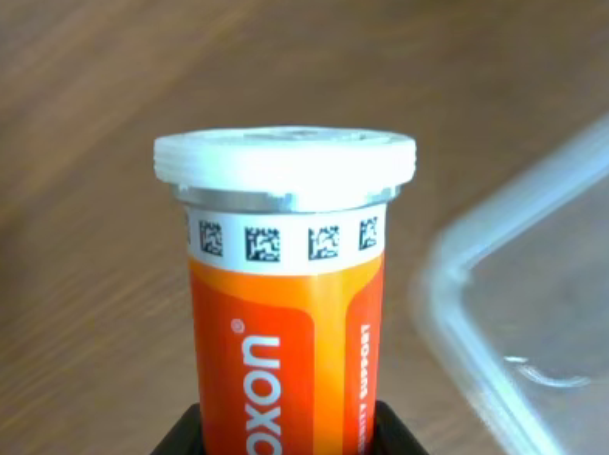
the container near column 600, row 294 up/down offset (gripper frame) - Down by 6 cm.
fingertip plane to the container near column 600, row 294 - 15 cm.
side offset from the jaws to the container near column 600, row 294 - Right by 16 cm.
